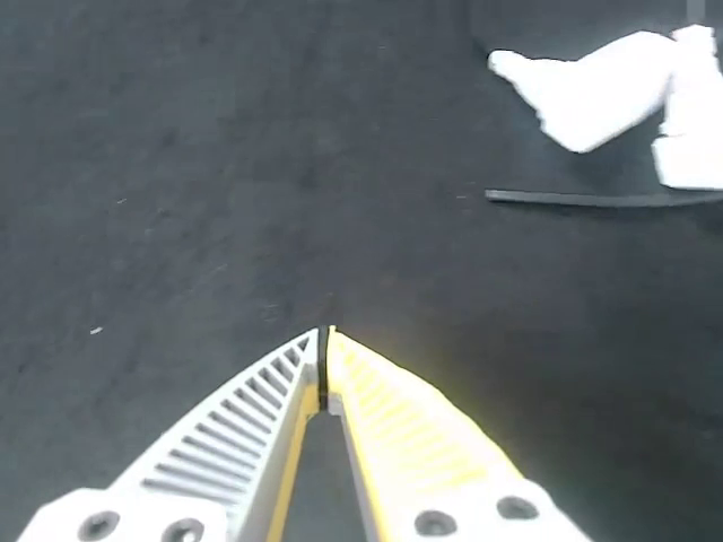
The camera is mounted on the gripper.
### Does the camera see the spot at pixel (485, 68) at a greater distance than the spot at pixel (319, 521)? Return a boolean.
True

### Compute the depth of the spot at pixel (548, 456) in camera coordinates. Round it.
Roughly 0.18 m

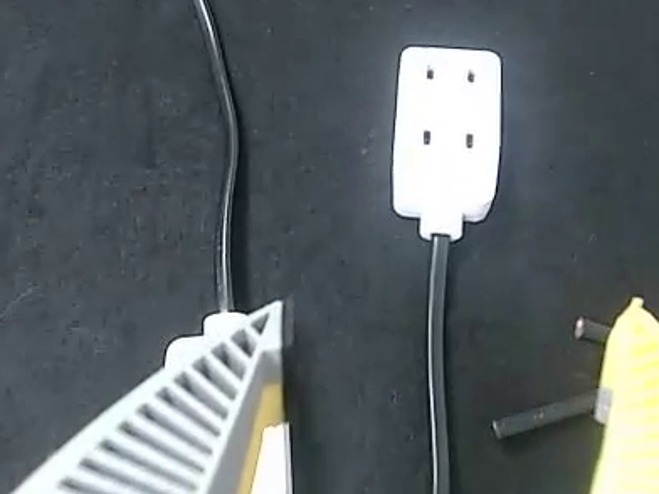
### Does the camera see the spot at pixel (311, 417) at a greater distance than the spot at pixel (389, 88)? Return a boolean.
False

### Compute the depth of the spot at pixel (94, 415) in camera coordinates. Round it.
Roughly 0.20 m

